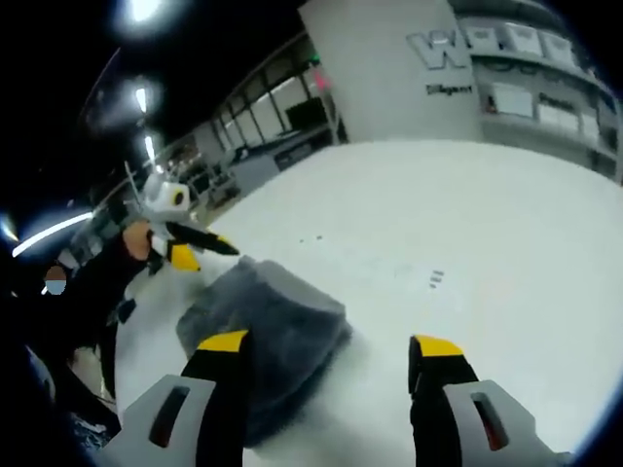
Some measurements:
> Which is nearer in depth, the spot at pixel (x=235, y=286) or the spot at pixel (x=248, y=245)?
The spot at pixel (x=235, y=286)
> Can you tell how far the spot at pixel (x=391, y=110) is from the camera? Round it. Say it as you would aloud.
One hundred ninety-two centimetres
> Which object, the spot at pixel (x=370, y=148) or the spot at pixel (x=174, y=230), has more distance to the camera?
The spot at pixel (x=370, y=148)
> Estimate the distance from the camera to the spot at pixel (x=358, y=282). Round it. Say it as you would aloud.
Twenty-five centimetres
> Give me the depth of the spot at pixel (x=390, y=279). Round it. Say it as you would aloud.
Twenty-four centimetres
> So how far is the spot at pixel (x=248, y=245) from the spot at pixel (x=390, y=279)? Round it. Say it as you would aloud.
Thirty-one centimetres
